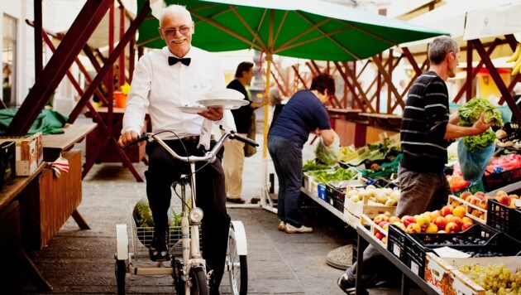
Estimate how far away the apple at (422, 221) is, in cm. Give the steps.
Edges: (421, 214), (425, 228)
Actual size ≈ 10.8 cm
Size in pixels = sqrt((425 - 421)^2 + (228 - 214)^2) = 15 px
Focal length ≈ 630 px
Distance from the camera = focal length * actual size / size in pixels = 630 * 10.8 / 15 = 453.6 cm
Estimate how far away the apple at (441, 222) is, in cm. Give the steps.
Edges: (435, 217), (445, 227)
Actual size ≈ 10.2 cm
Size in pixels = sqrt((445 - 435)^2 + (227 - 217)^2) = 14 px
Distance from the camera = focal length * actual size / size in pixels = 630 * 10.2 / 14 = 459.0 cm
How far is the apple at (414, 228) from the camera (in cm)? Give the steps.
Edges: (405, 229), (421, 229)
Actual size ≈ 11.7 cm
Size in pixels = 421 - 405 = 16 px
Distance from the camera = focal length * actual size / size in pixels = 630 * 11.7 / 16 = 460.7 cm
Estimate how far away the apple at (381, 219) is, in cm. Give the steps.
Edges: (373, 221), (389, 216)
Actual size ≈ 12.9 cm
Size in pixels = sqrt((389 - 373)^2 + (221 - 216)^2) = 17 px
Distance from the camera = focal length * actual size / size in pixels = 630 * 12.9 / 17 = 478.1 cm
